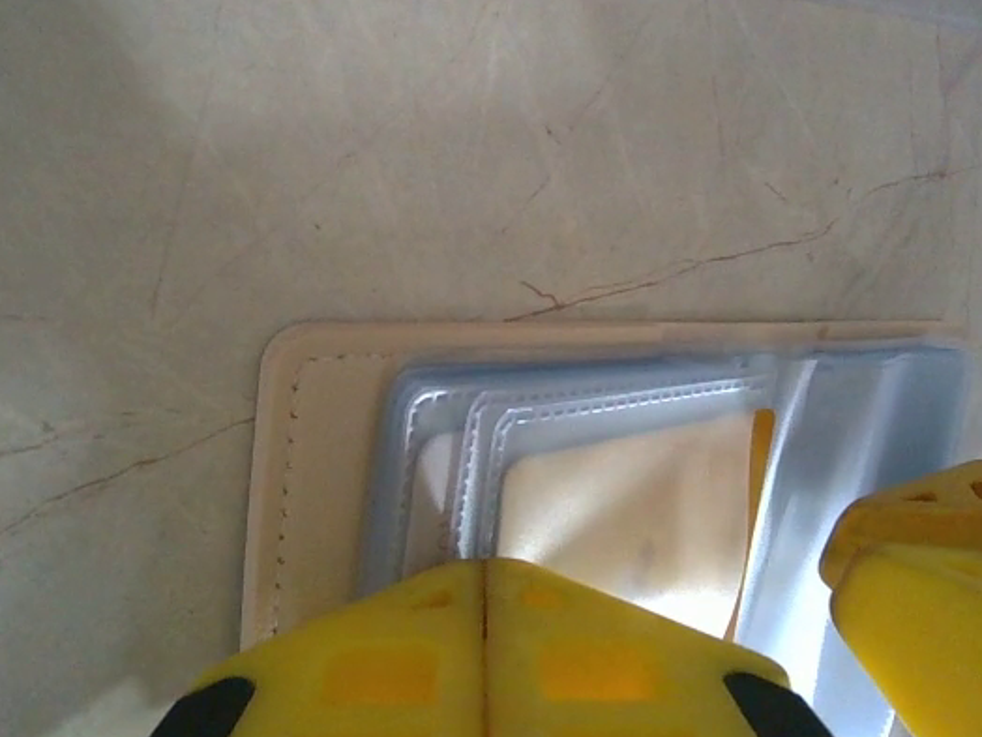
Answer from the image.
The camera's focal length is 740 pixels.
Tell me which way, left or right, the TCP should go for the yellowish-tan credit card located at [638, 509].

right

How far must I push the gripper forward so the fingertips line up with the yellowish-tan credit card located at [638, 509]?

2.2 centimetres

